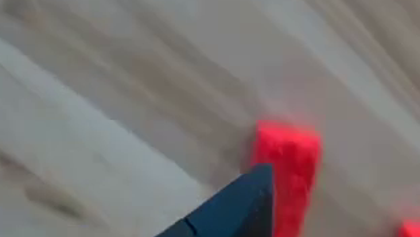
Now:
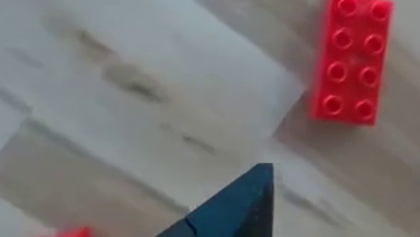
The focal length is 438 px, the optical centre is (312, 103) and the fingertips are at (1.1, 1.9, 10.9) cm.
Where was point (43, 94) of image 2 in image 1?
out of view
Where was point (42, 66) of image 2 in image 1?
out of view
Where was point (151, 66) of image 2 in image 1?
[74, 187]
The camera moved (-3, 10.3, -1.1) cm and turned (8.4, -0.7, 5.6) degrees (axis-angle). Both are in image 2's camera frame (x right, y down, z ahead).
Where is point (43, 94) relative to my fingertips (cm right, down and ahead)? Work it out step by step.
Match in image 1: out of view, so can't triangulate
Depth by eye ~ 21.0 cm
Right of the camera = (x - centre x) * depth / focal length = (43 - 312) * 21.0 / 438 = -12.9 cm
Down from the camera = (y - centre y) * depth / focal length = (94 - 103) * 21.0 / 438 = -0.4 cm
Offset = (right, down, depth) - fingertips = (-12.9, -0.4, 21.0) - (1.1, 1.9, 10.9) = (-14.0, -2.3, 10.1) cm
Between the fingers? no
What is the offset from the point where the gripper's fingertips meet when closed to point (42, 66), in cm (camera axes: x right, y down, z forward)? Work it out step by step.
Match in image 1: out of view, so can't triangulate
Depth by eye ~ 20.9 cm
Right of the camera = (x - centre x) * depth / focal length = (42 - 312) * 20.9 / 438 = -12.9 cm
Down from the camera = (y - centre y) * depth / focal length = (66 - 103) * 20.9 / 438 = -1.8 cm
Offset = (right, down, depth) - fingertips = (-12.9, -1.8, 20.9) - (1.1, 1.9, 10.9) = (-14.0, -3.7, 10.0) cm
Between the fingers? no
